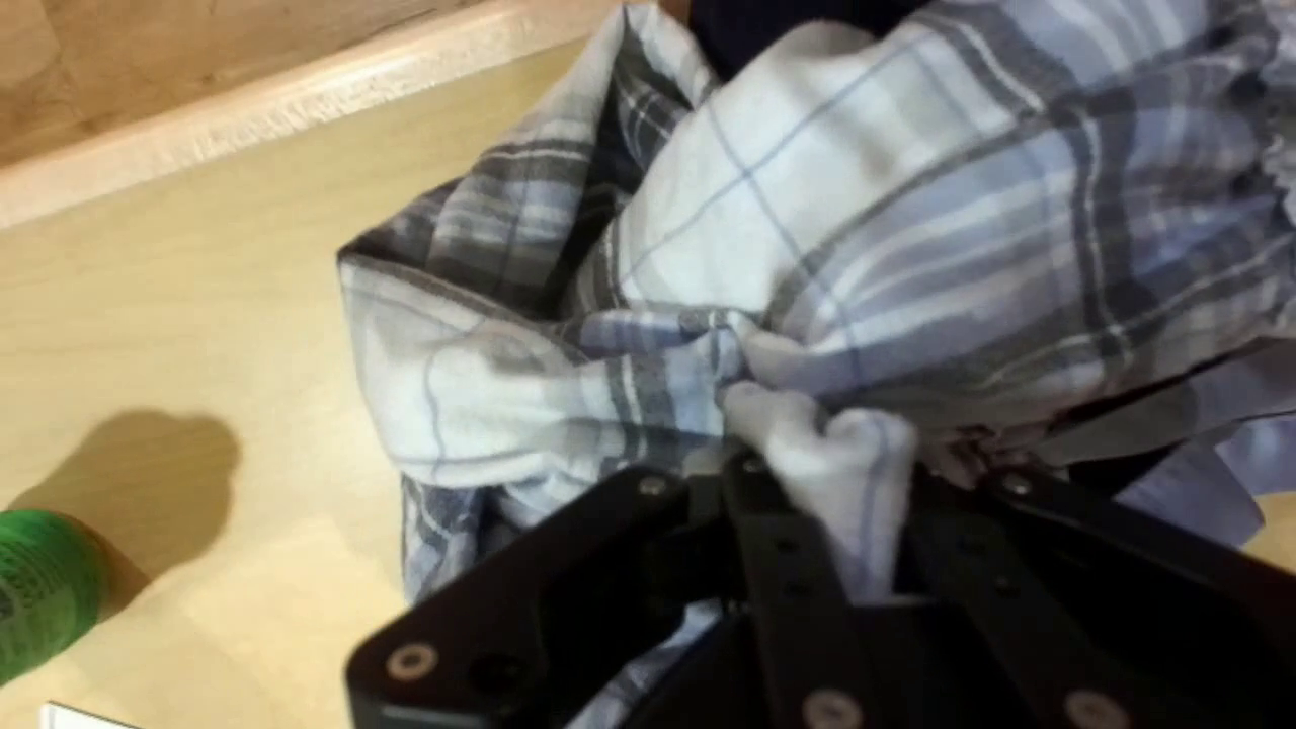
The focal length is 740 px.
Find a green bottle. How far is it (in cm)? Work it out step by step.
Position in the image: (47, 592)
Edges: (55, 513), (55, 656)
Size in the image = 656 - 513 = 143 px
Physical size: about 6.0 cm
Distance = focal length * physical size / size in the image = 740 * 6.0 / 143 = 31.0 cm
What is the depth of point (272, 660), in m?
0.345
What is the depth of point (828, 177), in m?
0.146
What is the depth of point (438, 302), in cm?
17.3
